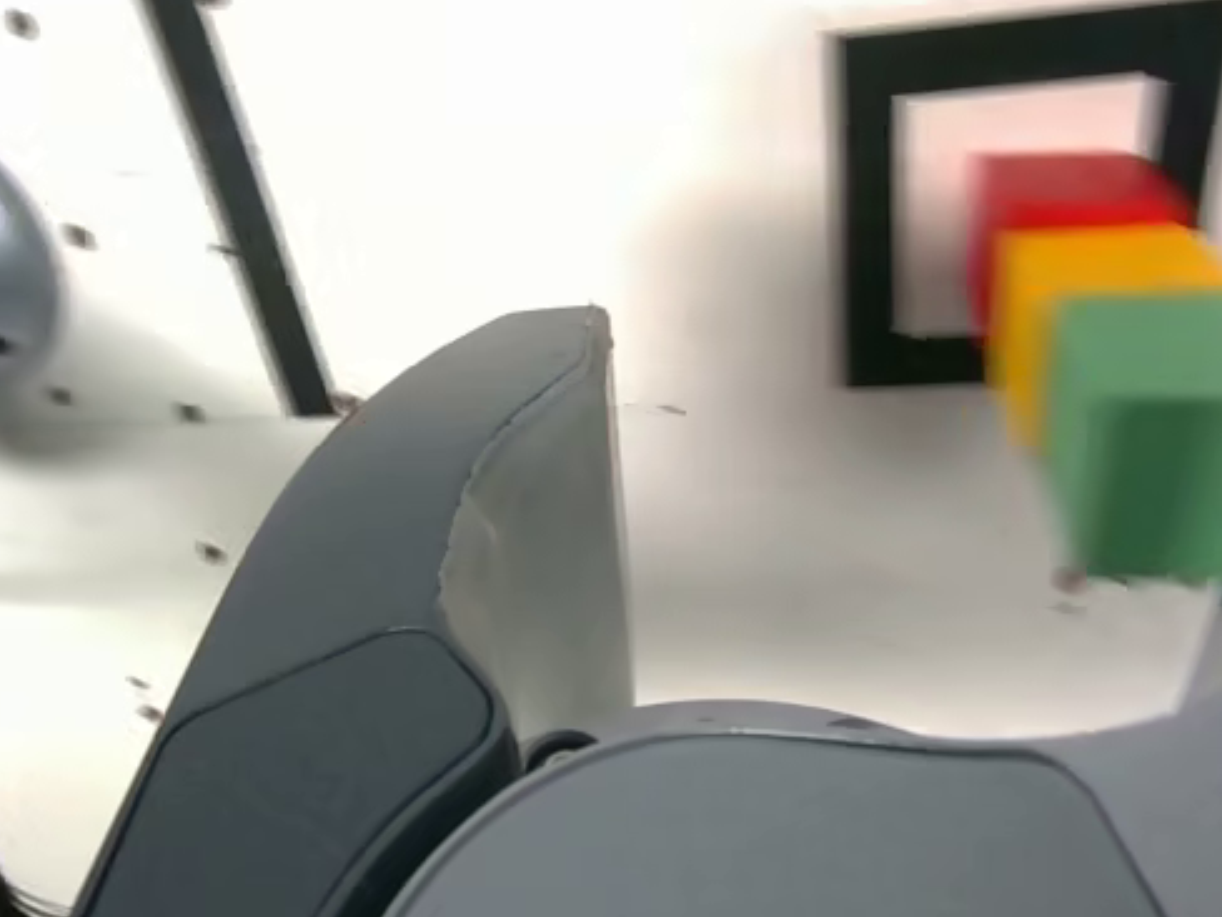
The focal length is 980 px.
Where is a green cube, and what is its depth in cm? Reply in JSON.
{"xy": [1188, 394], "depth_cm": 16.5}
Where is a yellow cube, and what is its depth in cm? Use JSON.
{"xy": [1042, 266], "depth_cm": 21.0}
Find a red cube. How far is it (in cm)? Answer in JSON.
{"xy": [1047, 191], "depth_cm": 23.6}
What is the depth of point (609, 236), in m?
0.291
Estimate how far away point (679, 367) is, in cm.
31.1
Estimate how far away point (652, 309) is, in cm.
30.2
